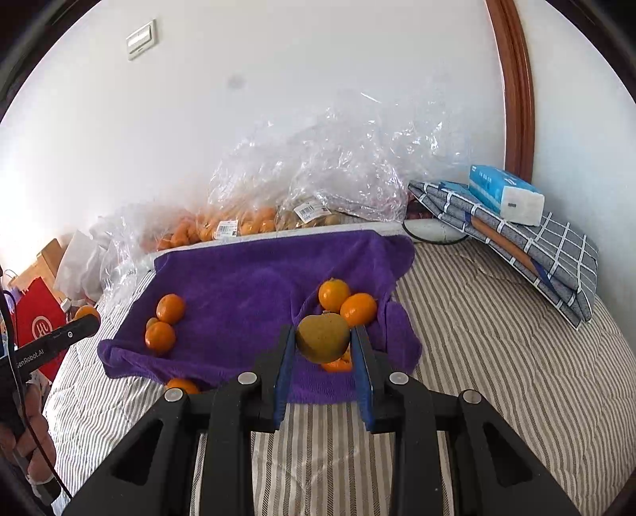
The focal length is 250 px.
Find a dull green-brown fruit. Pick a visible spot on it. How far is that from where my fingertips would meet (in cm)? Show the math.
Where the fingertips would meet: pixel (324, 337), depth ≈ 12.9 cm
Dull green-brown fruit: pixel (323, 335), depth ≈ 11.3 cm
Ahead = object depth − fingertip depth = 11.3 − 12.9 = -1.6 cm
Right of the fingertips ≈ -0.1 cm
Down from the fingertips ≈ -0.5 cm
Distance = √(ahead² + right² + down²) = √((-1.6)² + (-0.1)² + (-0.5)²) = 1.7 cm
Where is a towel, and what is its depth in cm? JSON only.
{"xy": [241, 291], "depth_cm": 30.2}
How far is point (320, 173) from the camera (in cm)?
38.8
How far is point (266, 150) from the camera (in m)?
0.411
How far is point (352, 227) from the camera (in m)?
0.342
